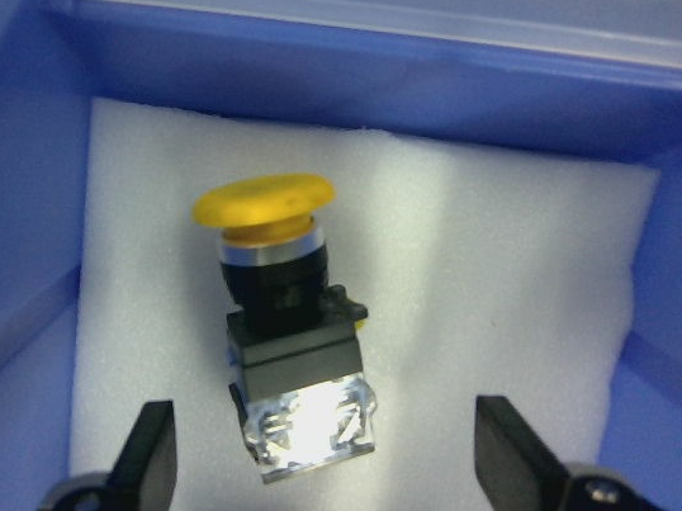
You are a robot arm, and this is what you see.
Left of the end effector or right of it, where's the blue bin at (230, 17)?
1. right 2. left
2. left
